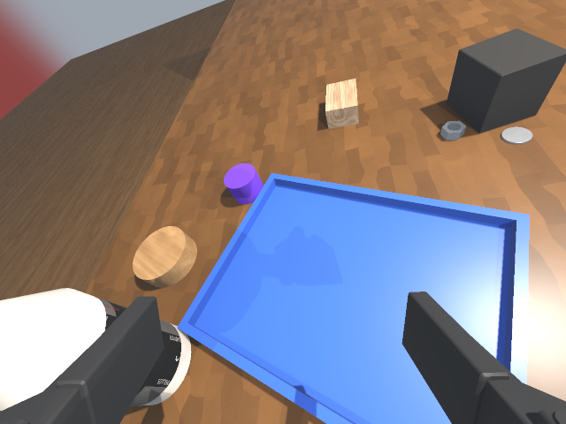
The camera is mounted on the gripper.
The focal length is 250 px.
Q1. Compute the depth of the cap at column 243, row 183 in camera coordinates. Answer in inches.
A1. It's about 11.3 inches away.

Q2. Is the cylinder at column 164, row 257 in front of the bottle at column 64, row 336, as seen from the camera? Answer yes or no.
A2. No

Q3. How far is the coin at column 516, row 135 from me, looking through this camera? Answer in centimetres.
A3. About 25.3 centimetres.

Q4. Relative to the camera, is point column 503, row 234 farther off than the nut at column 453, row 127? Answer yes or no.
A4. No

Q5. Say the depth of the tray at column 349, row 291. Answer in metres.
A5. 0.213 metres or so.

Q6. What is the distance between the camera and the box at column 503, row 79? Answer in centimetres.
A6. It's about 22.4 centimetres away.

